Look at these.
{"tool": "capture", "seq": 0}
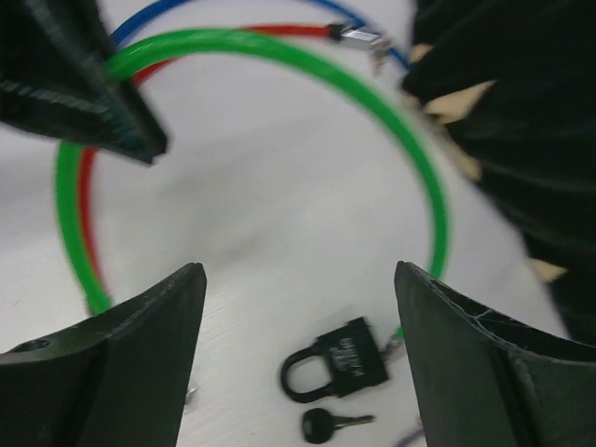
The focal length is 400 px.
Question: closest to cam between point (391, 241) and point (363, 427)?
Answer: point (363, 427)

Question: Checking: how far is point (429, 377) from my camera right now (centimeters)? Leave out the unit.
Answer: 11.1

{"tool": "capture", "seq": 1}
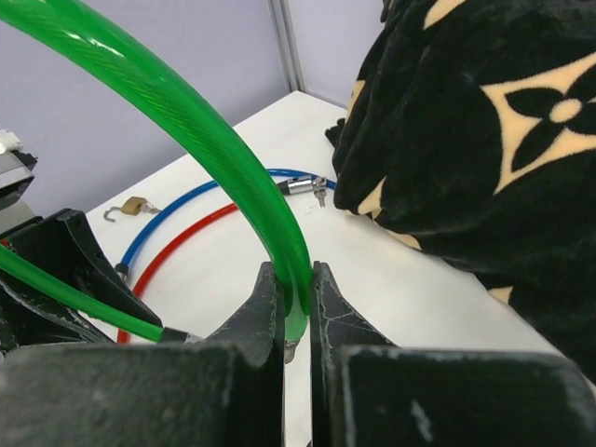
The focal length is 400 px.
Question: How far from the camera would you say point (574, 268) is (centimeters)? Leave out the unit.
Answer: 35.1

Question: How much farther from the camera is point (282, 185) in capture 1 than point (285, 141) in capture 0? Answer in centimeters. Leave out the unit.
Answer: 22.5

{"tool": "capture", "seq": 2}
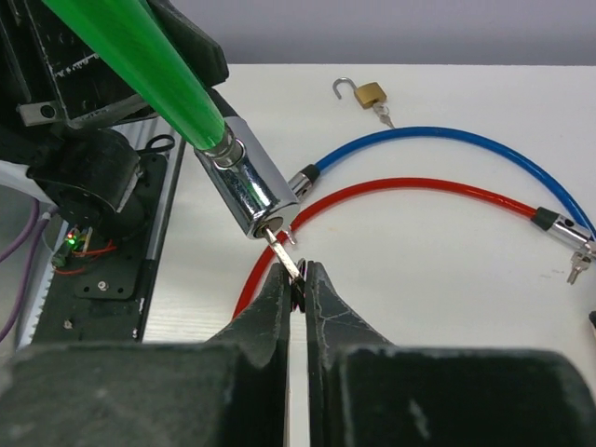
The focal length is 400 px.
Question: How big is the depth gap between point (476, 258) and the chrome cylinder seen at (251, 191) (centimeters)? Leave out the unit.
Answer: 33.1

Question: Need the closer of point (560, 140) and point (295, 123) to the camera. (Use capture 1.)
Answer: point (560, 140)

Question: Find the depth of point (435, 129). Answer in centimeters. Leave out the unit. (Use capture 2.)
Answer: 53.4

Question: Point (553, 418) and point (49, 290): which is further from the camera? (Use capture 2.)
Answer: point (49, 290)

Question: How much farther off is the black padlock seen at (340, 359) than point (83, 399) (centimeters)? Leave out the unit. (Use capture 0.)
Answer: 26.3

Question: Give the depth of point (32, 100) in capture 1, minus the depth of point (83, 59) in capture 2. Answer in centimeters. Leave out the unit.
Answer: 46.2

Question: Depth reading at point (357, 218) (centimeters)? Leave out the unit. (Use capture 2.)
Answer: 48.9

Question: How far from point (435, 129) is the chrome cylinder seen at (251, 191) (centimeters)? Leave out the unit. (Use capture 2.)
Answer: 46.7

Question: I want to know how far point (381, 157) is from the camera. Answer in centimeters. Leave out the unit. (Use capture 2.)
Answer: 52.8

